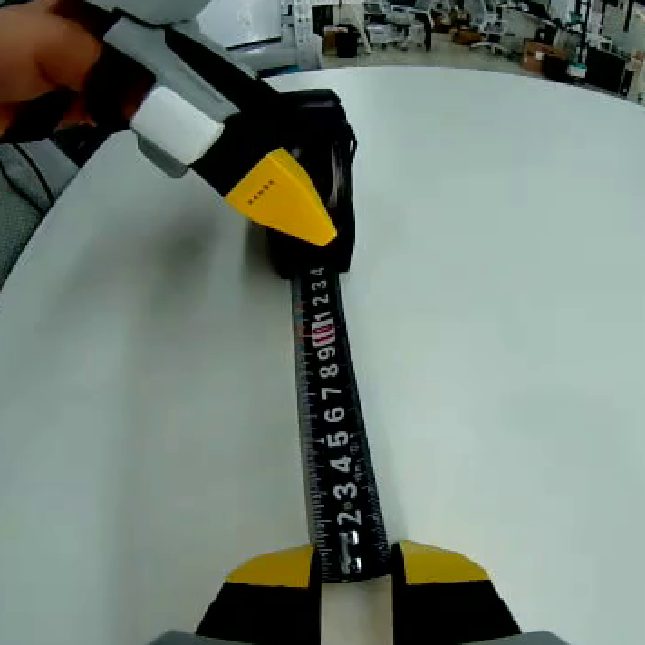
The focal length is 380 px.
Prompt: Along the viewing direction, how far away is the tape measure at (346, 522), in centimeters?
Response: ~11.3 cm

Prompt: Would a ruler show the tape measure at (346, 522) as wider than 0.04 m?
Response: Nope

